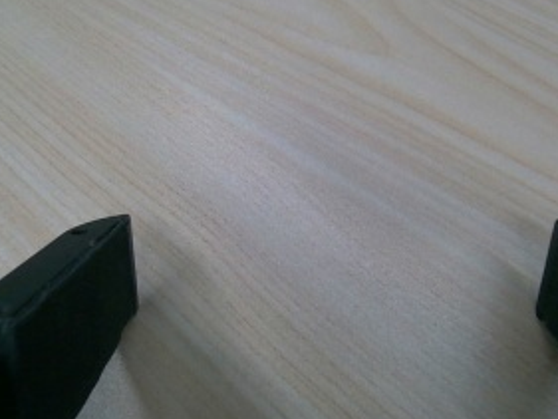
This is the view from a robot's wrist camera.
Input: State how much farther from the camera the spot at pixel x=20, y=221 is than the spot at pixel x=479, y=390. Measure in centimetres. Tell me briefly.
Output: Around 2.1 cm deeper.
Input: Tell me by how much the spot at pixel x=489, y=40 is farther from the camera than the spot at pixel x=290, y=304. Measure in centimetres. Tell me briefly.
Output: Something like 3.6 cm.
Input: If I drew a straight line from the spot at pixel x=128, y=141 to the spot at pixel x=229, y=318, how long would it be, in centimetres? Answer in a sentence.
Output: It comes to 5.8 cm.
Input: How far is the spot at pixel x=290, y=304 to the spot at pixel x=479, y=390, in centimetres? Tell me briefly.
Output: Close to 4.3 cm.
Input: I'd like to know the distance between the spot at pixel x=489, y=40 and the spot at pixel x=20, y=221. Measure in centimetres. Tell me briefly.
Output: Somewhere around 14.6 cm.
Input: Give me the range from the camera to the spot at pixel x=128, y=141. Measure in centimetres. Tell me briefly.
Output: Around 12.0 cm.
